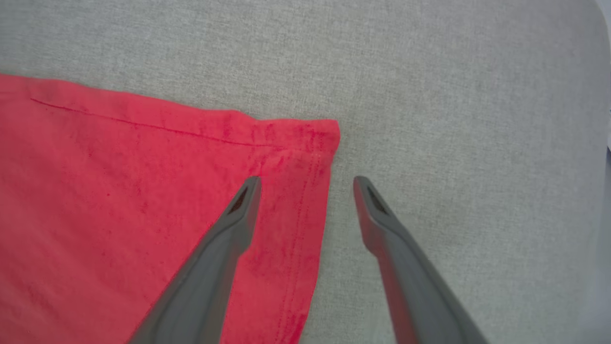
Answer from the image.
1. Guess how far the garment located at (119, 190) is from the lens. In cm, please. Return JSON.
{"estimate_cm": 14.5}
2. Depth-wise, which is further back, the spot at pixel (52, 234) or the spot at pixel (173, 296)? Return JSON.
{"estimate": "spot at pixel (52, 234)"}
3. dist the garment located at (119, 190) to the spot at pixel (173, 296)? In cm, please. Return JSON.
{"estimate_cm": 12.4}
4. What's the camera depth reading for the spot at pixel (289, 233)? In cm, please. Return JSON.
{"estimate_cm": 15.5}
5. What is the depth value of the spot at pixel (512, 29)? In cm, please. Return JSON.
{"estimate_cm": 17.9}
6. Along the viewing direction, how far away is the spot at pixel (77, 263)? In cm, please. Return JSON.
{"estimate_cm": 14.4}
